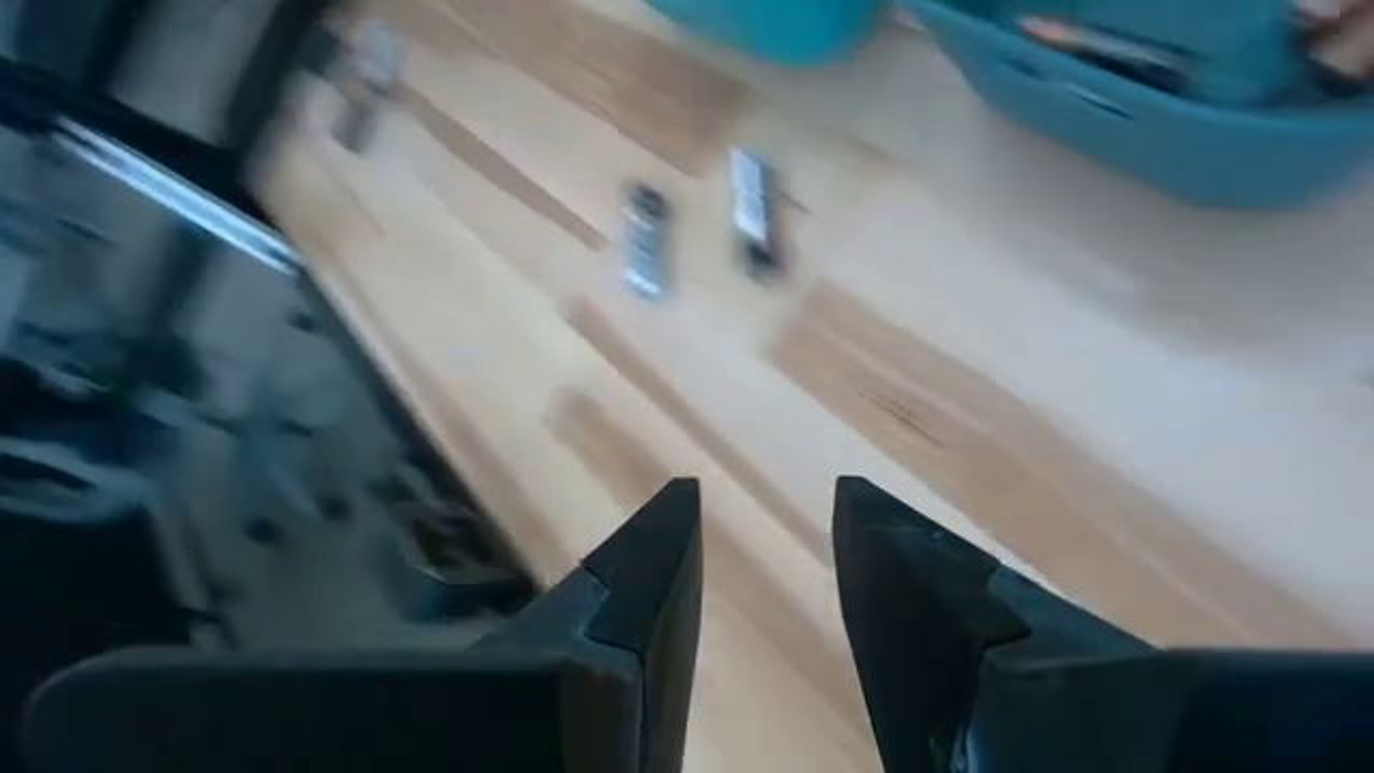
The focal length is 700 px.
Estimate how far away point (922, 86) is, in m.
0.255
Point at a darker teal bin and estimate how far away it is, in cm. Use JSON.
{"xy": [1229, 157], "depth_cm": 15.2}
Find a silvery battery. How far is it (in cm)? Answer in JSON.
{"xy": [647, 205], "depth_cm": 30.8}
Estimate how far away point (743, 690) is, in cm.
25.4
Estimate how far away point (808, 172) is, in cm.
27.6
